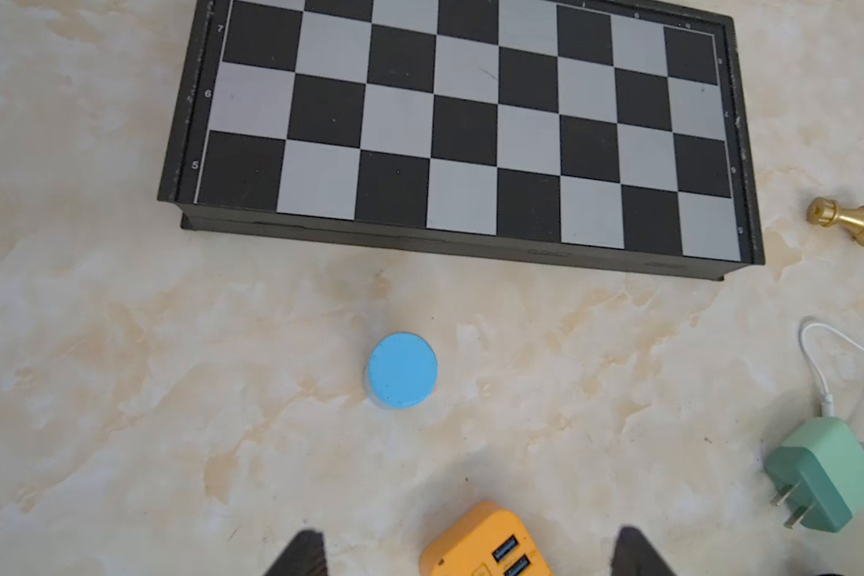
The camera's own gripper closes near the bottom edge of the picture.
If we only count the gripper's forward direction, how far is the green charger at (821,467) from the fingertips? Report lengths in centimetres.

approximately 14.7 cm

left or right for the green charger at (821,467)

right

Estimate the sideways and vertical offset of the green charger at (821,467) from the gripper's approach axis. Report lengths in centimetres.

right by 19.1 cm; down by 13.6 cm

